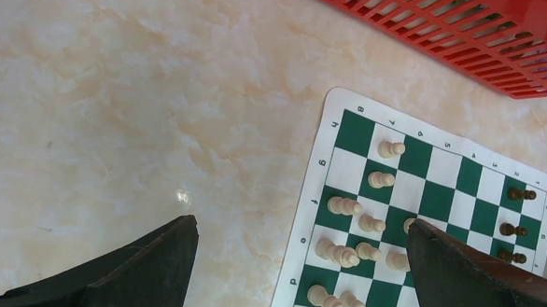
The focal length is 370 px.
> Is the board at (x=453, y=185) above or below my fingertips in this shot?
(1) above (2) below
1
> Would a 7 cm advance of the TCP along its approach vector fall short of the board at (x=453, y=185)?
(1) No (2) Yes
2
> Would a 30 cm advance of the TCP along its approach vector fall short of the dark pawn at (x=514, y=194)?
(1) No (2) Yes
1
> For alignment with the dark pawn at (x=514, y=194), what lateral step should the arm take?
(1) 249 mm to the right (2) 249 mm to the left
1
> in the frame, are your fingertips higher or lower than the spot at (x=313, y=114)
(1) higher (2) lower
2
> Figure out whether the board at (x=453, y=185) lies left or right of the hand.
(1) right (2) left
1
